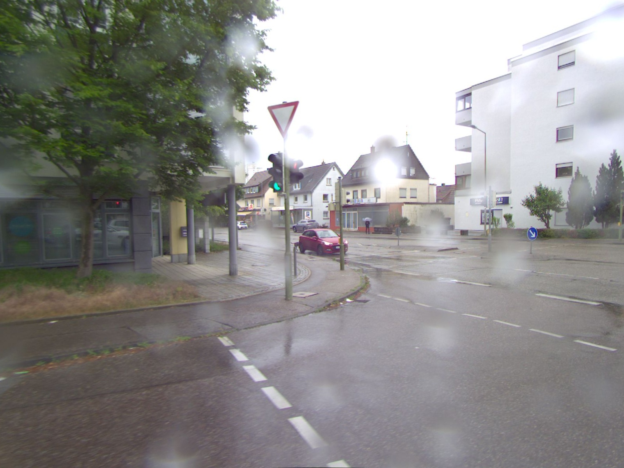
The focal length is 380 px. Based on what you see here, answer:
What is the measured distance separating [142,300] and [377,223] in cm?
4087

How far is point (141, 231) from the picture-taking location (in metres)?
11.4

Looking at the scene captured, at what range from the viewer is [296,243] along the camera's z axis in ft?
85.9

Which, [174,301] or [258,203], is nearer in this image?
[174,301]

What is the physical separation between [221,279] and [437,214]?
3921cm

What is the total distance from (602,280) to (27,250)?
15.8 m

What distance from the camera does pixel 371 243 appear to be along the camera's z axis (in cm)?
2731

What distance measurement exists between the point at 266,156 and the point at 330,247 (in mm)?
14112

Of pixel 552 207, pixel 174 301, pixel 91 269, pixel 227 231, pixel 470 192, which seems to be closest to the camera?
pixel 174 301

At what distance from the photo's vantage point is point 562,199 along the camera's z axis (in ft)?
99.1

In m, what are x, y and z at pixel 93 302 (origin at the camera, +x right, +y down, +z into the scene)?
(-3.73, 1.12, 6.64)

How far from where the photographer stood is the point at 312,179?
63.9 m

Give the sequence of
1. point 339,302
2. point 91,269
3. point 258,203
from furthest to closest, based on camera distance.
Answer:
point 258,203, point 91,269, point 339,302

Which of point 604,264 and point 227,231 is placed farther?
point 604,264

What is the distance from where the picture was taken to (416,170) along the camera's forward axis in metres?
50.7

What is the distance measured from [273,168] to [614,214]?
2723cm

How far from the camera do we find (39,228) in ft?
33.7

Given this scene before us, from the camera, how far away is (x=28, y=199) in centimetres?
1005

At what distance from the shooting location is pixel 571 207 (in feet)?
86.5

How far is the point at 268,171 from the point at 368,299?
3.73m

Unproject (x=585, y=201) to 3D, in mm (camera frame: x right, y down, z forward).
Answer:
(18881, -2173, 26010)

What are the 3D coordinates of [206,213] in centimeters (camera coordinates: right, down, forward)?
(-643, -120, 2363)

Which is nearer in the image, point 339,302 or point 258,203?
point 339,302
